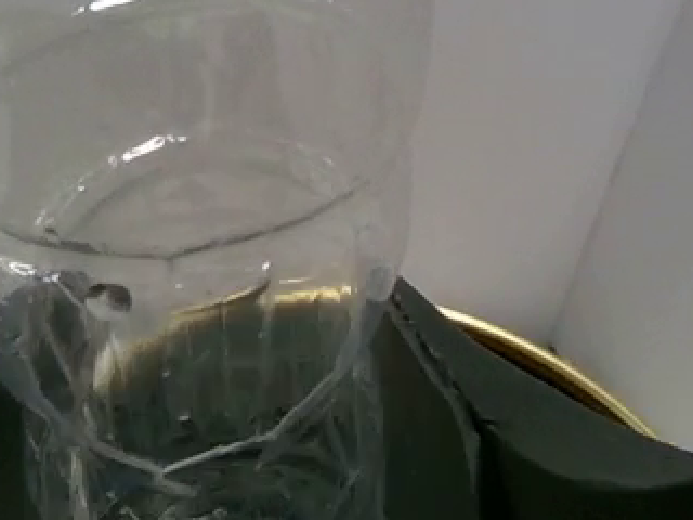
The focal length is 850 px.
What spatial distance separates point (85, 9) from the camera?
449mm

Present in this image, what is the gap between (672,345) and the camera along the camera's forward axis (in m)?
0.616

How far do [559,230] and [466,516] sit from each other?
64.4 centimetres

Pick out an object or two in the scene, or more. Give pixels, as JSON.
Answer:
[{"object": "bottle", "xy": [154, 96]}]

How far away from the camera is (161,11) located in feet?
1.505

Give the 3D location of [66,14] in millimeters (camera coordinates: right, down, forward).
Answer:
(-155, -136, 449)

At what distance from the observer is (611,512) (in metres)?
0.052

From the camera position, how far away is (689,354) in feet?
1.958

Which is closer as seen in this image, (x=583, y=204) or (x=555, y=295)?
(x=583, y=204)

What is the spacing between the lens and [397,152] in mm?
630

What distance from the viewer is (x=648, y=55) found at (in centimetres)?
62.3

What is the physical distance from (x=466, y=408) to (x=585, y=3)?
21.94 inches

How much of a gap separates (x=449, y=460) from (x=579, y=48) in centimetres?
56.7

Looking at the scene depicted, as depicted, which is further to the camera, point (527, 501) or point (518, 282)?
point (518, 282)

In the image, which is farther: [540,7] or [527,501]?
[540,7]

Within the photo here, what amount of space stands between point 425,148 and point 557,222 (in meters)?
0.137

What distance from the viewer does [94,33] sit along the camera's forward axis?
44.9cm

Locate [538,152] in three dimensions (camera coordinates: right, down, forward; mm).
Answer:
(145, -83, 659)
